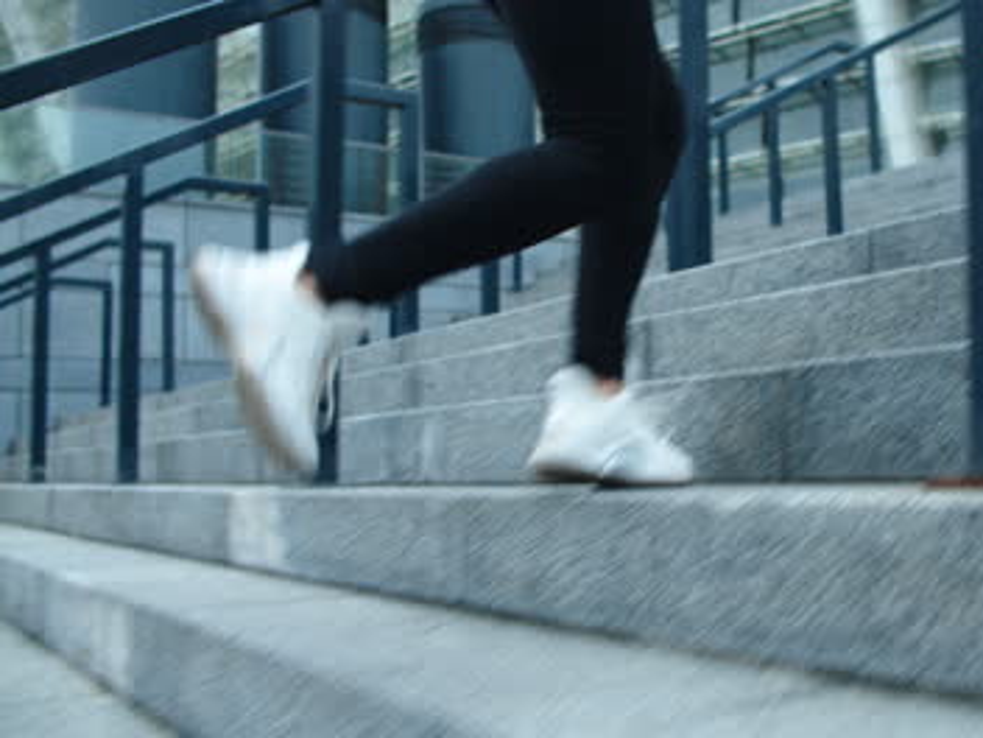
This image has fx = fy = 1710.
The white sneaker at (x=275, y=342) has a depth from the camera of 199.6 cm.
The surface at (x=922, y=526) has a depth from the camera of 160.9 cm.
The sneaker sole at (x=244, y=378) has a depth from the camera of 199.3 cm.
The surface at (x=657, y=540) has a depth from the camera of 186.6 cm.
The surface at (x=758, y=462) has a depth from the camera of 222.4 cm.
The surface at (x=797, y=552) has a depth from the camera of 171.3 cm.
